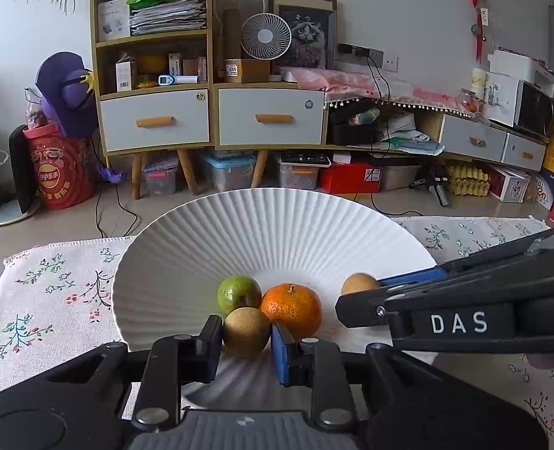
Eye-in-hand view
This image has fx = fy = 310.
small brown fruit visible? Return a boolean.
True
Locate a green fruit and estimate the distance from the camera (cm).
(238, 291), 17.3 centimeters
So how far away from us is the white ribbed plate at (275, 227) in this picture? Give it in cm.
25.5
